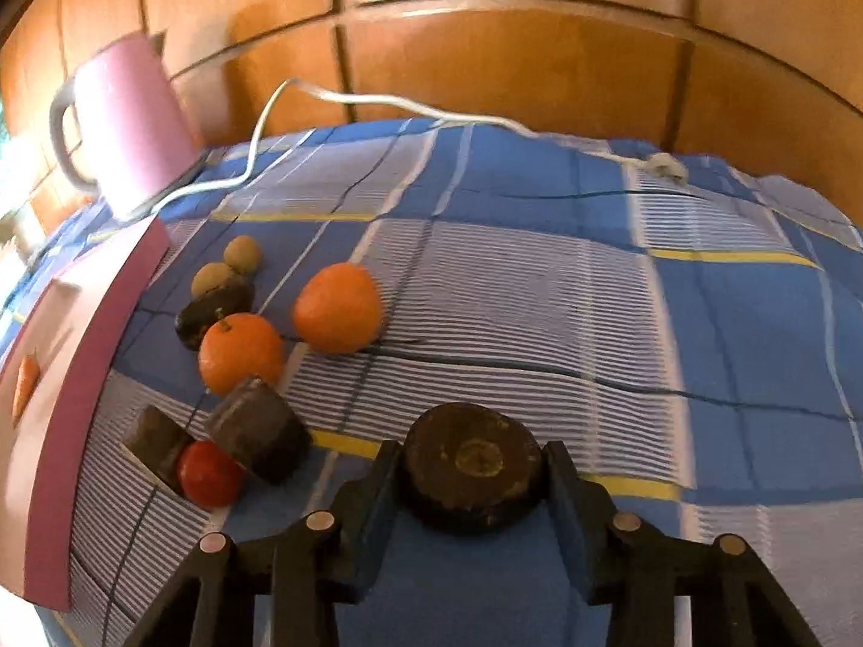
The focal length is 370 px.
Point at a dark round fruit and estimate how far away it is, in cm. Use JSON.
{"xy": [471, 461], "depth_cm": 10.5}
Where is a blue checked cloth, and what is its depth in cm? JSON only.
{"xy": [723, 352], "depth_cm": 16.0}
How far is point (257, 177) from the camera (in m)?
0.304
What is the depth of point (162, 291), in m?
0.196
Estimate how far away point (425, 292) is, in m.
0.186
